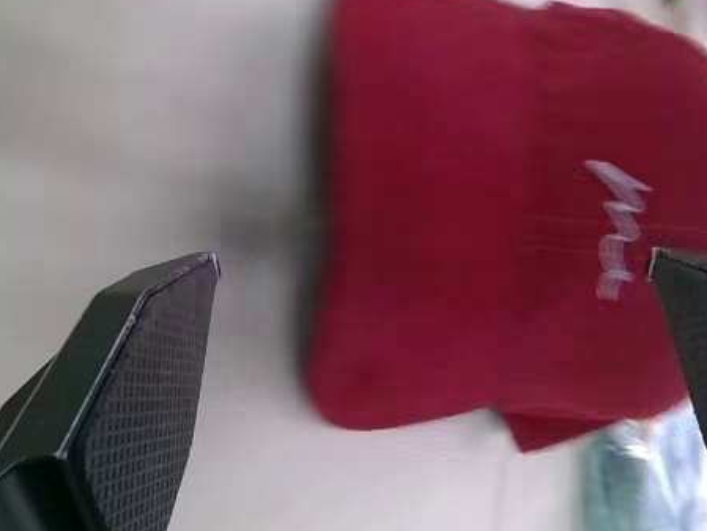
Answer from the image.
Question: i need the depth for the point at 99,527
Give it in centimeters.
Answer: About 6.2 centimeters

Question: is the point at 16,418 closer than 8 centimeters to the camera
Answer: Yes

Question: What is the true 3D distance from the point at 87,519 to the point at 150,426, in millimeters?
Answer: About 13 millimeters

